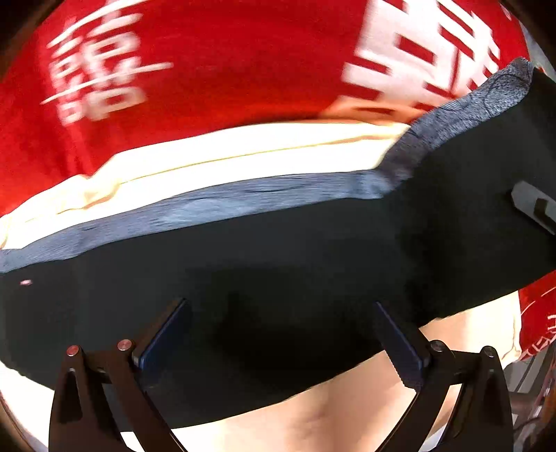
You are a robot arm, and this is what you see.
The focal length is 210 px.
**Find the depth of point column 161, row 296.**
169 millimeters

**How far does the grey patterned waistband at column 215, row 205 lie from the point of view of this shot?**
203 millimeters

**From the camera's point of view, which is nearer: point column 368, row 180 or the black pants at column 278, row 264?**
the black pants at column 278, row 264

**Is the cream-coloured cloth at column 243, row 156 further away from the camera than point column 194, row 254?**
yes

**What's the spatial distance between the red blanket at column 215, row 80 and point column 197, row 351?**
269 millimeters

